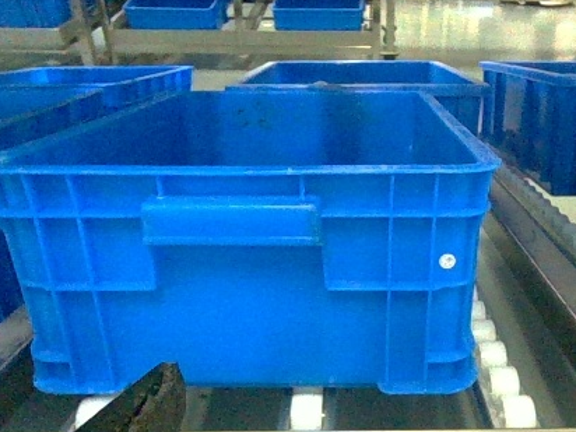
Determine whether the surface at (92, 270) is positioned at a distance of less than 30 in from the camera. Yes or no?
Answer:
yes
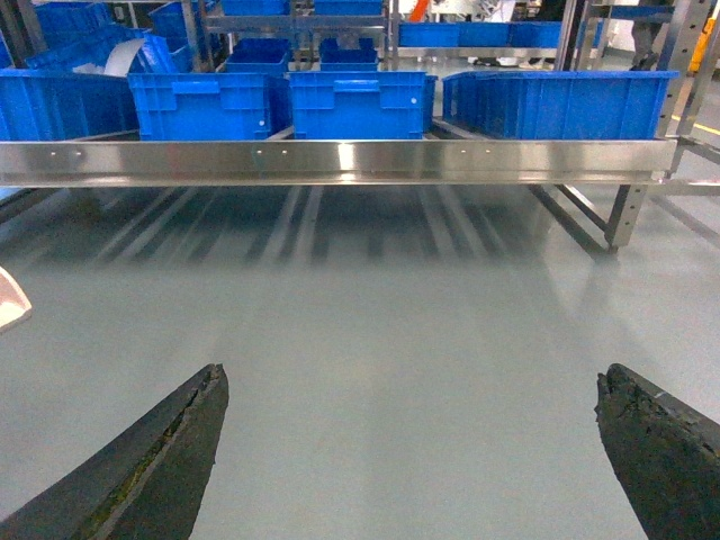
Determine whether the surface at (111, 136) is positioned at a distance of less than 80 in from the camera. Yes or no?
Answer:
yes
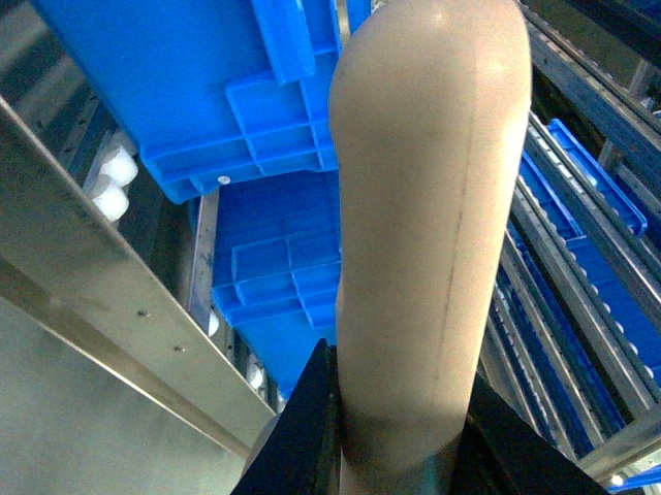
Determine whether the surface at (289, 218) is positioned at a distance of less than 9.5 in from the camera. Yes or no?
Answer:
no
